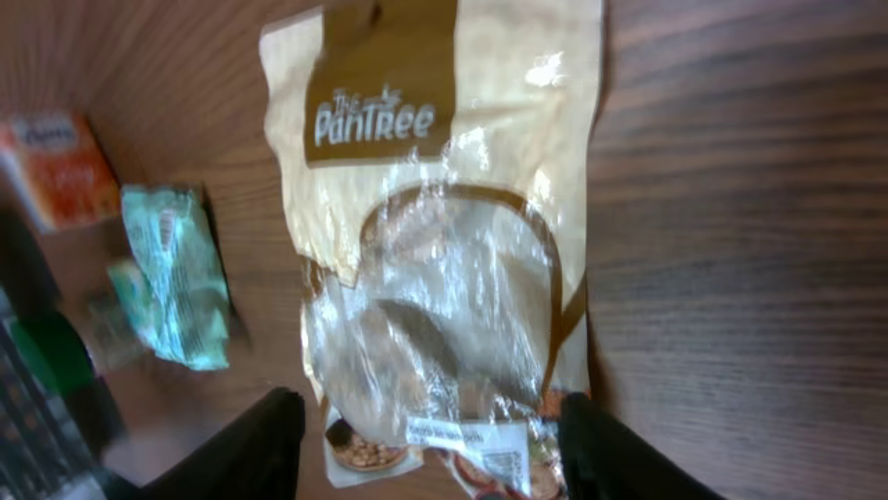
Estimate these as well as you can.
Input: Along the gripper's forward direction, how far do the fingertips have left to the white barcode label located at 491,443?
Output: 2.0 in
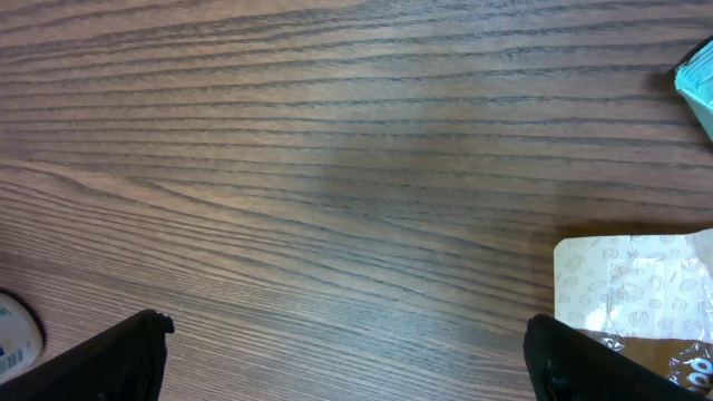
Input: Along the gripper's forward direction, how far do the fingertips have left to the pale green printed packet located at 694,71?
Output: 2.7 in
